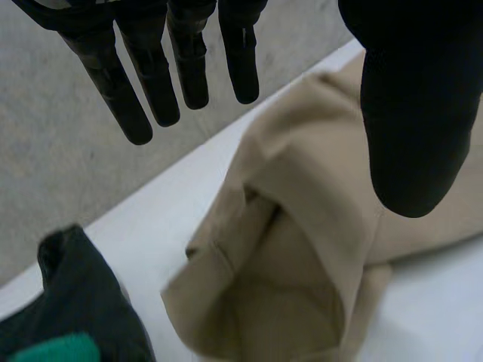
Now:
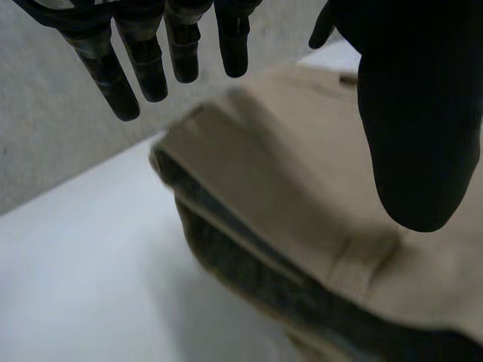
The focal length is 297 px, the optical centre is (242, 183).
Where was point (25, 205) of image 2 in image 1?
[112, 209]
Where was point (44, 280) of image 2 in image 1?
[158, 277]
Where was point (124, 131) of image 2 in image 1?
[198, 127]
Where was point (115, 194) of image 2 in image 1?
[205, 187]
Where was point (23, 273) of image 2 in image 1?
[132, 271]
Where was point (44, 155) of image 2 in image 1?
[126, 157]
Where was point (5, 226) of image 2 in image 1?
[99, 230]
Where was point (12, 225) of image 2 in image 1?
[106, 229]
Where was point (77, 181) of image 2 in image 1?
[159, 181]
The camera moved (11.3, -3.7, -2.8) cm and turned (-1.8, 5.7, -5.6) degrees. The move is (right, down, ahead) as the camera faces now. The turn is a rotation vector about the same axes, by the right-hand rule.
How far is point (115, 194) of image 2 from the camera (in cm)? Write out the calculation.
In image 1: (205, 187)
Lens distortion: small
Corrected for the turn = (205, 187) rotated by (1.8, -5.7, 5.6) degrees = (175, 173)
Disparity in x = 175 - 115 = 60 px
Pixels from centre = 175 - 242 = -67 px
Depth = (focal length * move right - pixels from centre * move ahead) / disparity = (297 * 11.3 - (-67) * (-2.8)) / 60 = (3356.1 - 187.6) / 60 = 3168.5 / 60 = 52.8 cm
